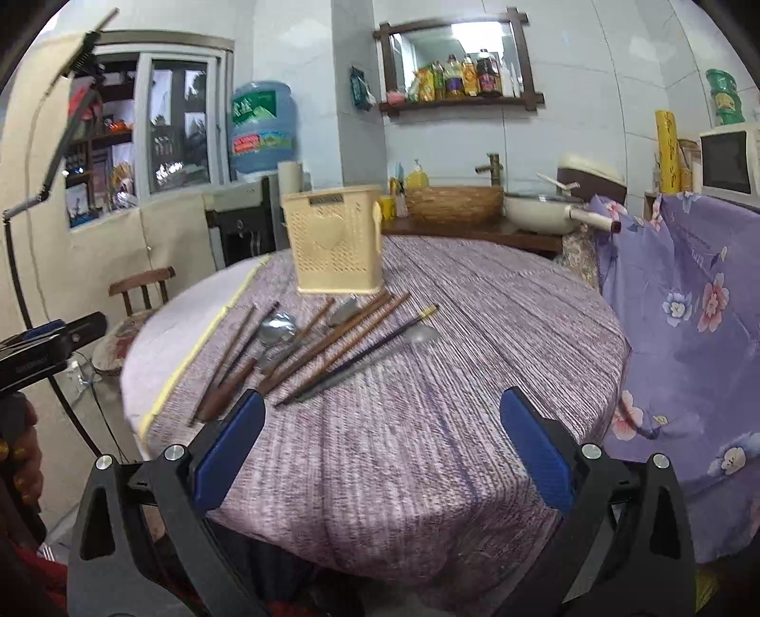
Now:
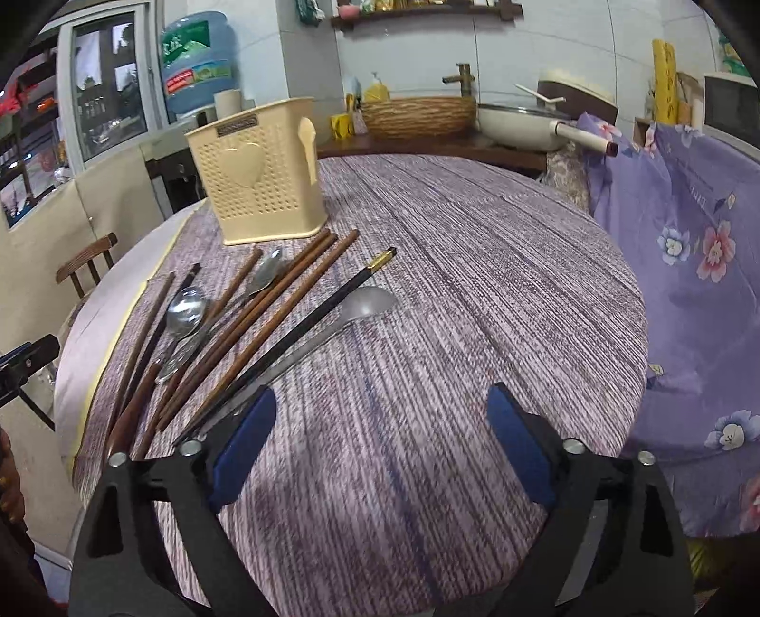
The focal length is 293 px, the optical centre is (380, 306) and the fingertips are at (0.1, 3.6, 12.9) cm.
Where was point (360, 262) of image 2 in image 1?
[413, 313]
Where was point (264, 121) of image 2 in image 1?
[348, 201]
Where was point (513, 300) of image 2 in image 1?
[520, 337]
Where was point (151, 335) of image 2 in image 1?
[242, 343]
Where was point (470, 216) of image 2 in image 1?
[493, 287]
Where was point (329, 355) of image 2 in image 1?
[395, 361]
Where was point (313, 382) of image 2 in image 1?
[386, 375]
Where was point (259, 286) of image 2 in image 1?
[337, 321]
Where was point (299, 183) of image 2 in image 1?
[369, 252]
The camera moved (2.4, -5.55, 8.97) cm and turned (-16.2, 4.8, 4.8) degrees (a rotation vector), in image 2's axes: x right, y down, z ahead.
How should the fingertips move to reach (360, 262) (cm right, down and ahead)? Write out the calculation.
In image 1: (413, 313)
Lens distortion: small
With the camera's turn undone = (413, 313) rotated by (16.2, -4.8, -4.8) degrees = (386, 227)
Shift in y = 227 - 262 = -35 px
Pixels from centre = 227 - 306 = -79 px
Depth = (focal length * move down - pixels from centre * move ahead) / shift = (293 * (-5.55) - (-79) * 8.97) / (-35) = (-1626.15 - (-708.63)) / (-35) = -917.52 / (-35) = 26.2 cm
Right of the camera = (x - centre x) * depth / focal length = (360 - 380) * 26.2 / 293 = -1.8 cm
Down from the camera = (y - centre y) * depth / focal length = (262 - 306) * 26.2 / 293 = -3.9 cm
From the fingertips = (right, down, depth) - fingertips = (-1.8, -3.9, 26.2) - (0.1, 3.6, 12.9) = (-1.9, -7.5, 13.3) cm
Would closing now pinch that exact spot? no
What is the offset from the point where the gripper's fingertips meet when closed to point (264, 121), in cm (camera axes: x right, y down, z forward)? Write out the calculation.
In image 1: (348, 201)
Lens distortion: too large to triangulate
Depth ~ 22.4 cm
Right of the camera ~ -11.1 cm
Down from the camera ~ -17.8 cm
From the fingertips = (right, down, depth) - fingertips = (-11.1, -17.8, 22.4) - (0.1, 3.6, 12.9) = (-11.2, -21.4, 9.5) cm
Would closing now pinch that exact spot? no
